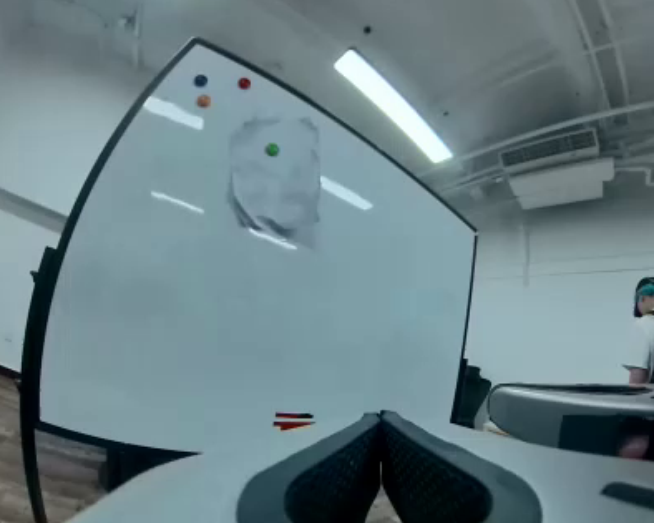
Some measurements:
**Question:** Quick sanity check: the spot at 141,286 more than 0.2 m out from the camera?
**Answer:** Yes

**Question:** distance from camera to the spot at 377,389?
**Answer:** 66.0 cm

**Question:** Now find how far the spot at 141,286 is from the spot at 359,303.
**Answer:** 50.8 cm

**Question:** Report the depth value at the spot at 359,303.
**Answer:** 67.1 cm

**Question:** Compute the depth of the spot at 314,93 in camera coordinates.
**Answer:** 254.0 cm

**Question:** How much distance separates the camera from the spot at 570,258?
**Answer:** 180.7 cm

